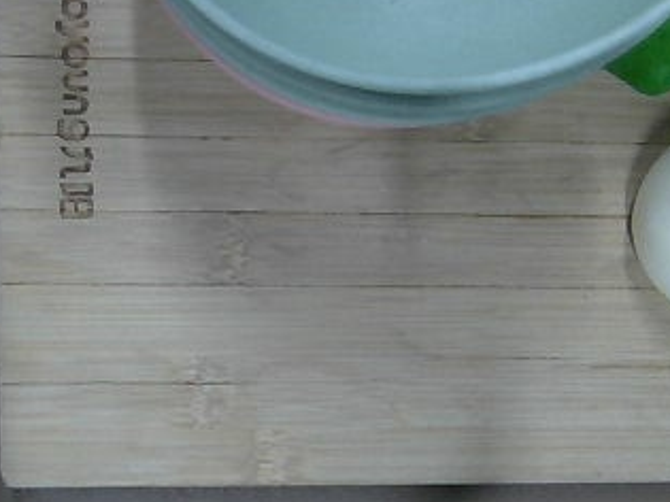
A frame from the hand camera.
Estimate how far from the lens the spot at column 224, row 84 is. About 292 millimeters.
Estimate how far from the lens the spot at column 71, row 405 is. About 294 millimeters.
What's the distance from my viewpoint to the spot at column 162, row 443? About 300 millimeters.
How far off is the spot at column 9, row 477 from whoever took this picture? About 294 millimeters.
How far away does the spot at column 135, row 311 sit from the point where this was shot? About 295 millimeters.
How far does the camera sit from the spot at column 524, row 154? About 310 millimeters.
